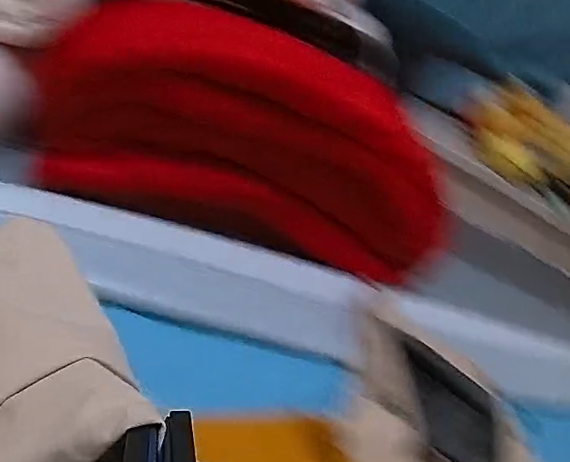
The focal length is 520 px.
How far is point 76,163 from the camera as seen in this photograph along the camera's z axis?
584 mm

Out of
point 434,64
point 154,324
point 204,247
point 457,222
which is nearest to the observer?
point 154,324

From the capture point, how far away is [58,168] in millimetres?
577

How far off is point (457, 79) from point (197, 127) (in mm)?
1453

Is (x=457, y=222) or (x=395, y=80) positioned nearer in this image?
(x=395, y=80)

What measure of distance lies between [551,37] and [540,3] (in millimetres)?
144

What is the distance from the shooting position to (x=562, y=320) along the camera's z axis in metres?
1.084

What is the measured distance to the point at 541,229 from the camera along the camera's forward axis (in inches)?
51.95

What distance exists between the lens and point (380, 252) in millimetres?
712

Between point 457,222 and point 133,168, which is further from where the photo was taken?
point 457,222

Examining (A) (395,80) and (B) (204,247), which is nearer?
(B) (204,247)

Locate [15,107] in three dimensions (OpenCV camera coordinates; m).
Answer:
(-0.318, -0.160, 0.556)

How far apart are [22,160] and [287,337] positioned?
1.317ft

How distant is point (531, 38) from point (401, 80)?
4.271 ft

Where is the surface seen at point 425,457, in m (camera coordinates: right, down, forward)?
(0.148, 0.214, 0.463)

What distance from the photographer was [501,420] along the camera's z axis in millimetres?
488

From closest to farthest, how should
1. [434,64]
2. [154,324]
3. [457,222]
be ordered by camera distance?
[154,324], [434,64], [457,222]

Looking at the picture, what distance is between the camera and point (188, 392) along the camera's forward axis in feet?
1.421

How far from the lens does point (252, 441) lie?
1.308 ft

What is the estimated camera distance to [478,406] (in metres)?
0.492

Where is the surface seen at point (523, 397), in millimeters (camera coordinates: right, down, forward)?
(373, 233, 698)

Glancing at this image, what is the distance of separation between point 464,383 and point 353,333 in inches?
5.95

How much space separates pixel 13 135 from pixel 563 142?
1.335m
